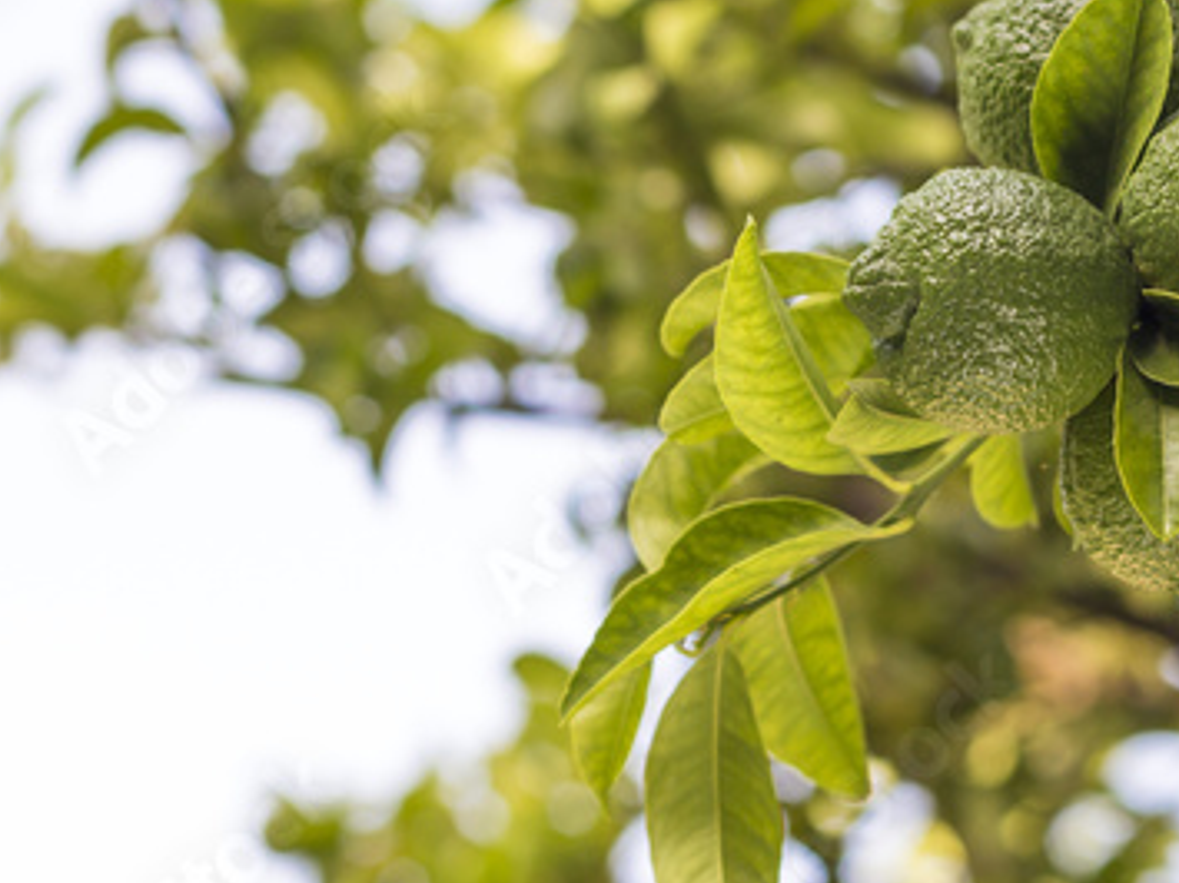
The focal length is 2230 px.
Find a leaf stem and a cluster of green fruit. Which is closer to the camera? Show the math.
Leaf stem: at (848, 549), depth: about 56.6 cm
Cluster of green fruit: at (1130, 283), depth: about 50.6 cm
Depths: 50.6 < 56.6
Answer: cluster of green fruit
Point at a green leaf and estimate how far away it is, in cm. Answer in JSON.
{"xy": [712, 579], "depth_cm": 51.8}
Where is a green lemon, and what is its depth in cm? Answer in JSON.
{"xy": [994, 300], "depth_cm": 49.0}
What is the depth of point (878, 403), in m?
0.516
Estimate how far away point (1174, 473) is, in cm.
48.1
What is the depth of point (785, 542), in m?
0.514
